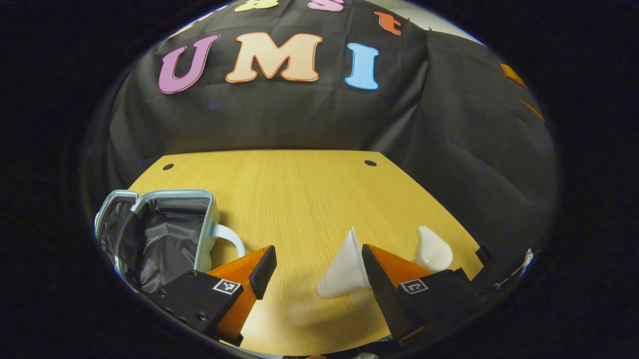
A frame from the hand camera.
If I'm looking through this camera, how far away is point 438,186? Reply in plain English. Looking through the camera, point 438,186 is about 66.8 cm away.
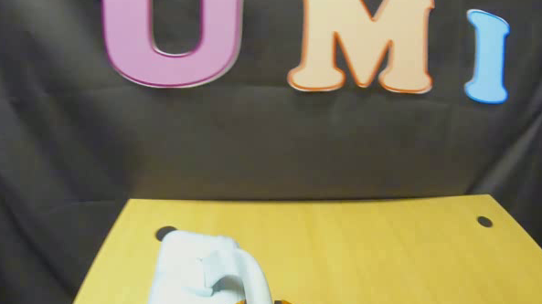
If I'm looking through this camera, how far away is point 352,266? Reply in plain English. Looking through the camera, point 352,266 is about 50.7 cm away.
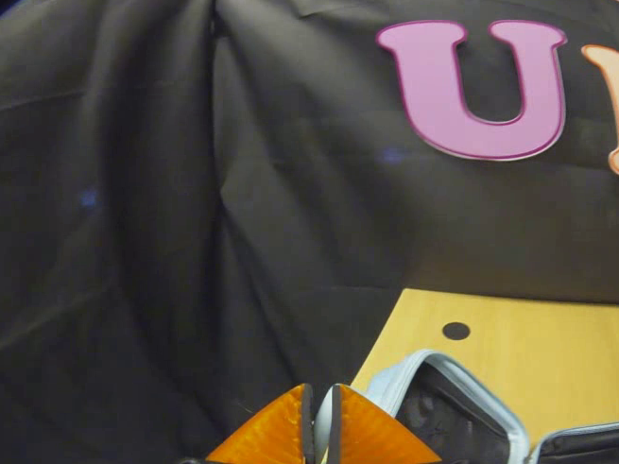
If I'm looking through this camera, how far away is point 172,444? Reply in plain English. Looking through the camera, point 172,444 is about 50.5 cm away.
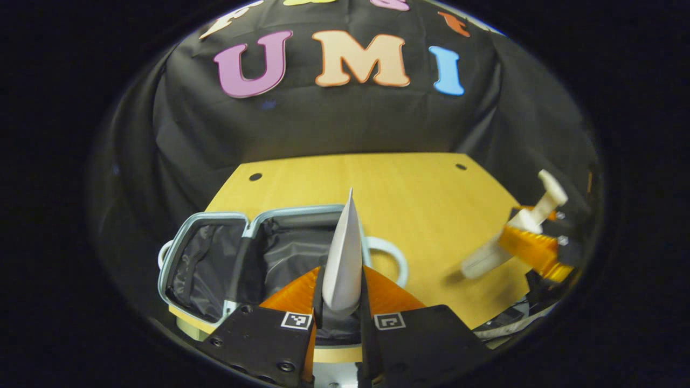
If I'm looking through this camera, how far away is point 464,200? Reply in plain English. Looking through the camera, point 464,200 is about 44.2 cm away.
